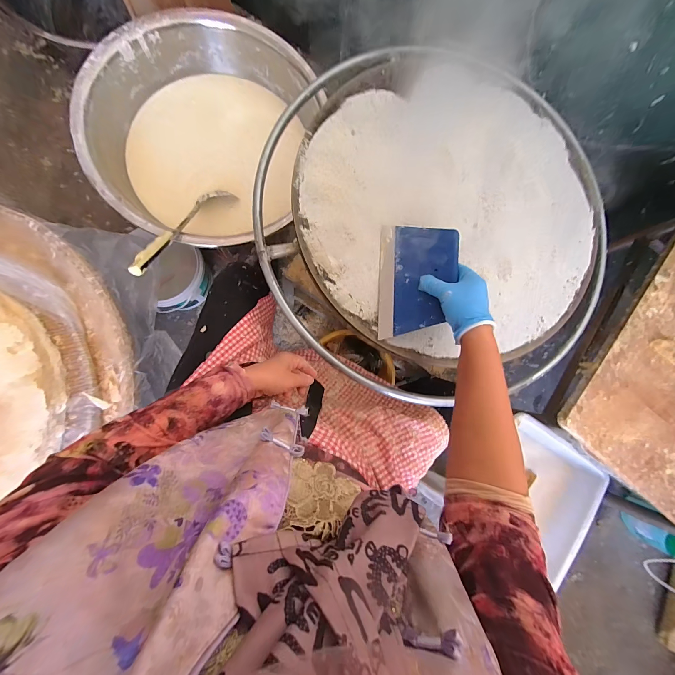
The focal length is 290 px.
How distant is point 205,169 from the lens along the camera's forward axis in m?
0.797

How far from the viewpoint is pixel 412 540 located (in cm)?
19.5

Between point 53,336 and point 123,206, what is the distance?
0.968ft

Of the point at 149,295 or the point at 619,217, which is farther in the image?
the point at 619,217

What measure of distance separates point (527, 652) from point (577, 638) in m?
1.509

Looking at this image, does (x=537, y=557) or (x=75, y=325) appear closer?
(x=537, y=557)

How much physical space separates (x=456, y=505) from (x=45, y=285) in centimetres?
80.2

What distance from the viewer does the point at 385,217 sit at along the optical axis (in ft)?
1.677

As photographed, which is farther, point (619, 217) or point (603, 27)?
point (619, 217)

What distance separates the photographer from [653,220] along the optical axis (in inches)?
36.39

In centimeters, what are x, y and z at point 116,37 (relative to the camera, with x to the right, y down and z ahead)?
(-47.5, -64.5, 62.5)

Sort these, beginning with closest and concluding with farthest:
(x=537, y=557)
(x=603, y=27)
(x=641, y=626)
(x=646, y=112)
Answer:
1. (x=537, y=557)
2. (x=603, y=27)
3. (x=646, y=112)
4. (x=641, y=626)

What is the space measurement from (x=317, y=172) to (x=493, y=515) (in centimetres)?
54.8

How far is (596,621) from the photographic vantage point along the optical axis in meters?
1.115

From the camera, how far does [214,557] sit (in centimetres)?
16.2

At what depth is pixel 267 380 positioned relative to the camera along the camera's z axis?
0.417m

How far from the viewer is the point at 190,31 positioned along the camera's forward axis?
0.685 meters

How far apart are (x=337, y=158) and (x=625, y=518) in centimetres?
165.4

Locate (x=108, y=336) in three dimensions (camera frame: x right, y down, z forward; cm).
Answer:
(-45.1, -0.3, 57.4)

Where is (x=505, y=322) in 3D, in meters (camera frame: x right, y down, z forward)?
(0.302, -0.027, 0.523)

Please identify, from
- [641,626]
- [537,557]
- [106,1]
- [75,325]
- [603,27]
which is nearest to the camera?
[537,557]

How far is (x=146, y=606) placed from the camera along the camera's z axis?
145 mm

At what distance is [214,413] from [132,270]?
0.328 meters
